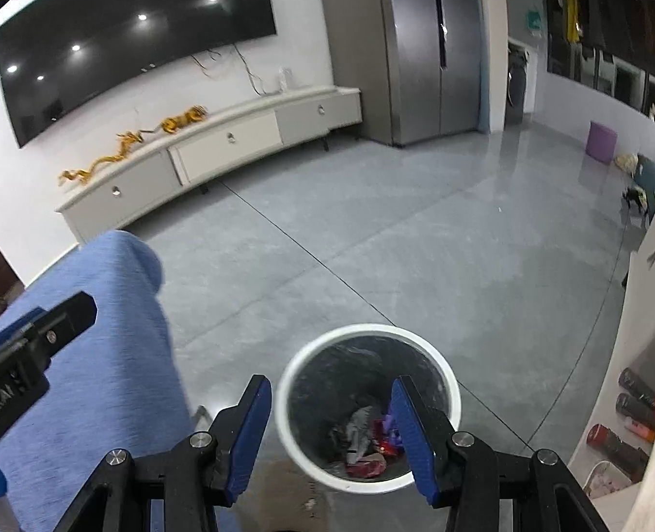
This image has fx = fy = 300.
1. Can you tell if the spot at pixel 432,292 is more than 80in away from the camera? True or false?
False.
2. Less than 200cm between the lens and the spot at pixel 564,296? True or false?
True.
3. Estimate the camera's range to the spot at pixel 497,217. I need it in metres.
1.095m.
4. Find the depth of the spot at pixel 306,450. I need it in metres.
0.346m.
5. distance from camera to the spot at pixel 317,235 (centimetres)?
110.1cm.
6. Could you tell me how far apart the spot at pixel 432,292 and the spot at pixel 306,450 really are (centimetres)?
61.2cm.
